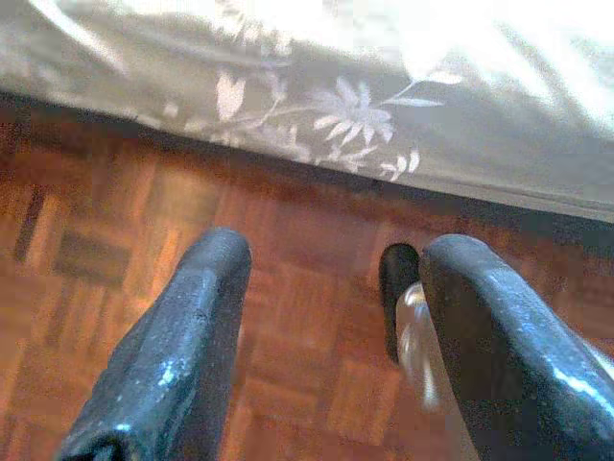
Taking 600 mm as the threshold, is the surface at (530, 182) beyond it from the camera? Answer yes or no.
No.
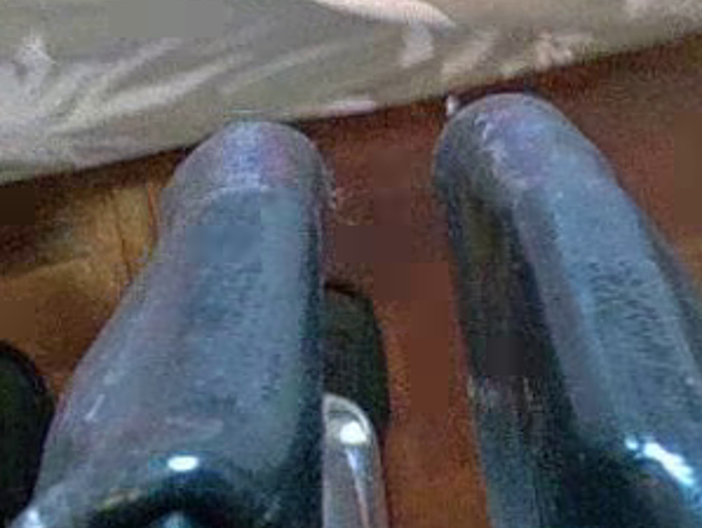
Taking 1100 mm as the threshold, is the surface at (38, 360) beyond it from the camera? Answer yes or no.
No.
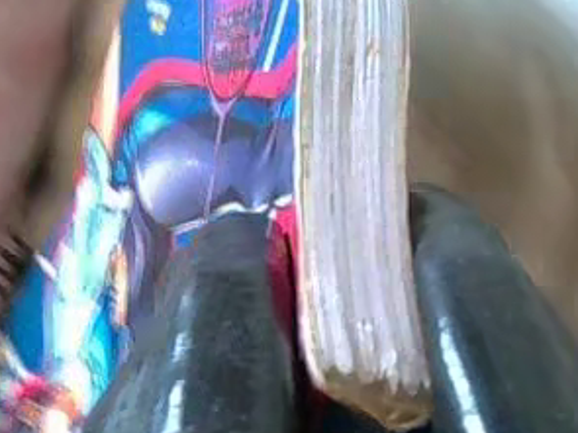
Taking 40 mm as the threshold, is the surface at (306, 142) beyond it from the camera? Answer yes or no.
Yes.
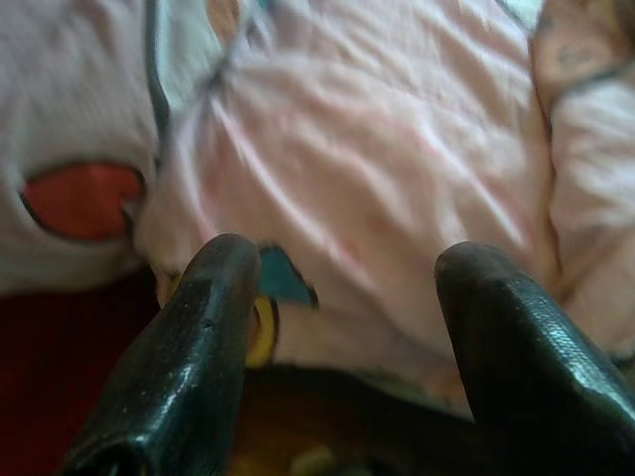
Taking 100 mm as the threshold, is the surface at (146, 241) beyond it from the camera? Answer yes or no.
Yes.
